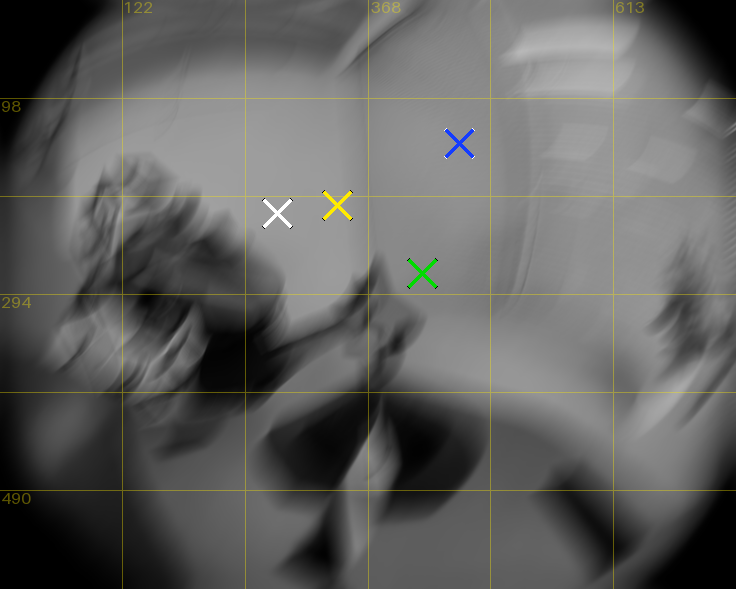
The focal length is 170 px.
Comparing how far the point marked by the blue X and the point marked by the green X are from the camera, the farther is the point marked by the green X.
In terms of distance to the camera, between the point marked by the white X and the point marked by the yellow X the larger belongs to the point marked by the yellow X.
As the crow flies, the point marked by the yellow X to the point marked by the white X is 47 centimeters.
